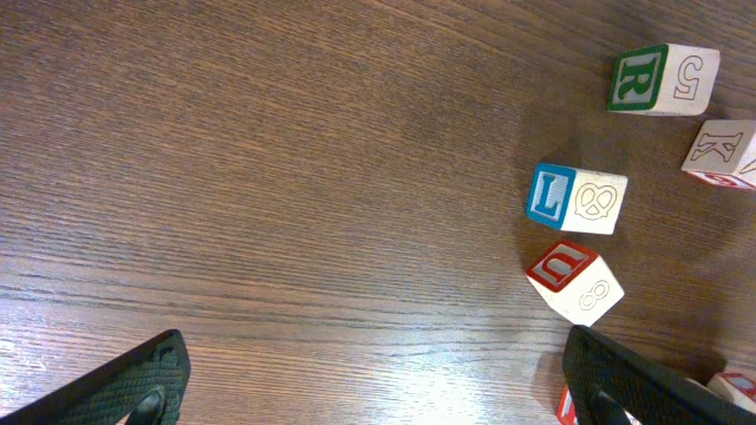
horizontal and vertical fingertip correction for the block at pixel (665,72) ... 0.133 m right, 0.054 m up
the block at pixel (665,72) depth along approach from the jaw tips ... 0.115 m
